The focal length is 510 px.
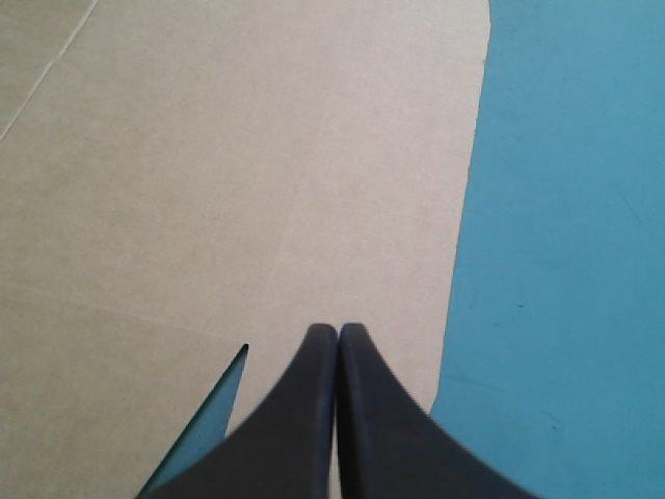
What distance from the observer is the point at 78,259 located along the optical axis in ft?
0.942

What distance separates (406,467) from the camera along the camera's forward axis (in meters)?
0.066

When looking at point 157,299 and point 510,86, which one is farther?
point 510,86

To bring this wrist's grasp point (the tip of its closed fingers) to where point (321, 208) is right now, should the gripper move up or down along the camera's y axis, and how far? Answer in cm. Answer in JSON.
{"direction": "up", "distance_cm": 4.2}

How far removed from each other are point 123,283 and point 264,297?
77 mm

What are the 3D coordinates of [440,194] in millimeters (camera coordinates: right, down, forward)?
(68, -19, 322)

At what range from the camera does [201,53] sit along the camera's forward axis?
1.174 feet

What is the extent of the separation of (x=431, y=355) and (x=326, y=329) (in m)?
0.179

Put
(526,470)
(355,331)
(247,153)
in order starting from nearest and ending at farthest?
(355,331), (526,470), (247,153)

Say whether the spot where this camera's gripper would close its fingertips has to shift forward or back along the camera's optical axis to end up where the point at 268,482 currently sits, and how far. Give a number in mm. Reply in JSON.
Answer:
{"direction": "back", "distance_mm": 61}

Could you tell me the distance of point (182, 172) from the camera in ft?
1.037

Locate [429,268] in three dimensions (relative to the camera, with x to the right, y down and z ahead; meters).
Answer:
(0.057, 0.025, 0.300)

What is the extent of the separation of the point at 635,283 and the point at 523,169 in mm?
94

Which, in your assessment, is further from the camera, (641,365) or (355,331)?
(641,365)

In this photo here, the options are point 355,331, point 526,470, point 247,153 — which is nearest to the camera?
point 355,331

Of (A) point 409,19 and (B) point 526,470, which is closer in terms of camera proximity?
(B) point 526,470

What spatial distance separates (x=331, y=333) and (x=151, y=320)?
0.626 ft

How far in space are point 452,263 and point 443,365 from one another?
2.35 inches

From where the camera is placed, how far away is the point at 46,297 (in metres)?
0.277

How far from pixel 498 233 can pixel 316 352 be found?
0.238 metres

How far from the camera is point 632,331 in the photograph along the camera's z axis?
0.293 metres

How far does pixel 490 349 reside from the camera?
28.2cm

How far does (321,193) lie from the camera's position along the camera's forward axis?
31.6 centimetres

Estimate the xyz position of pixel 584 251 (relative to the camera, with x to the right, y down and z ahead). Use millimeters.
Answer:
(153, 15, 312)

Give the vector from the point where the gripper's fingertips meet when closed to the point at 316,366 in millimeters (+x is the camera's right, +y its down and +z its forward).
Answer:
(-4, -6, -26)

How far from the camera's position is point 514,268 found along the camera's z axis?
0.304 metres

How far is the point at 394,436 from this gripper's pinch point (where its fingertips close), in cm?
4.8
